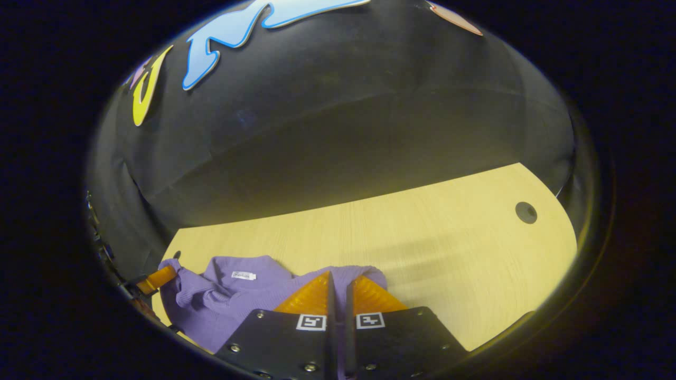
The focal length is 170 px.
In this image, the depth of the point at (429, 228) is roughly 211 mm.
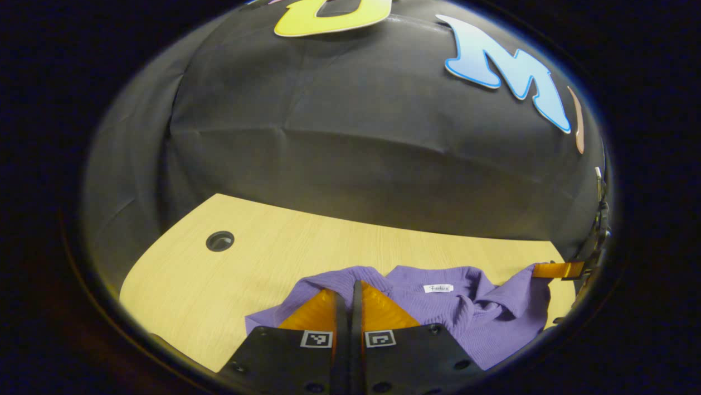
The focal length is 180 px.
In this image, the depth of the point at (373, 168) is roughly 344 mm.
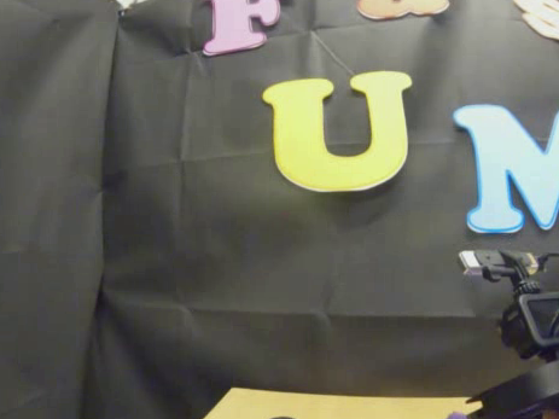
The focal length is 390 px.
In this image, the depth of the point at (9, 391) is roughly 597 mm.
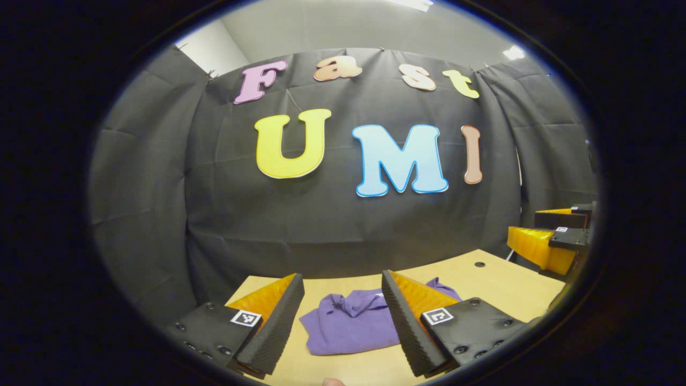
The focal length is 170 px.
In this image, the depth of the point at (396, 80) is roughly 694 mm.
